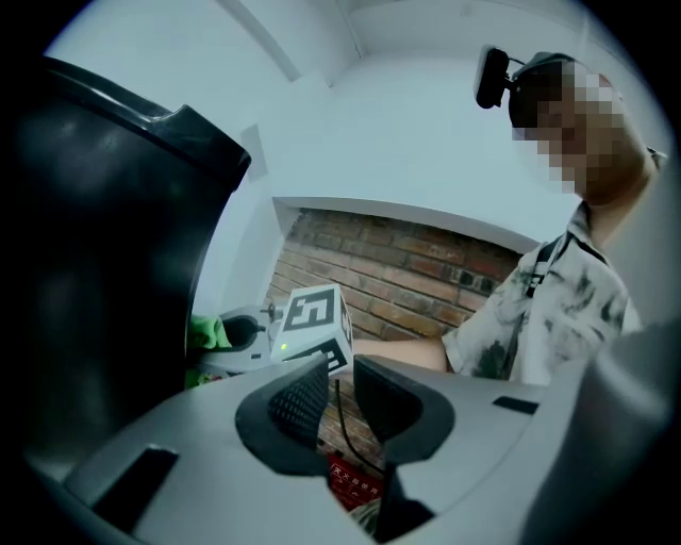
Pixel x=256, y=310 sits 20.5 cm from the camera.
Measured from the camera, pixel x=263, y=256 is 67.7 cm away.
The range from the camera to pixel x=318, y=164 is 50.7 cm.
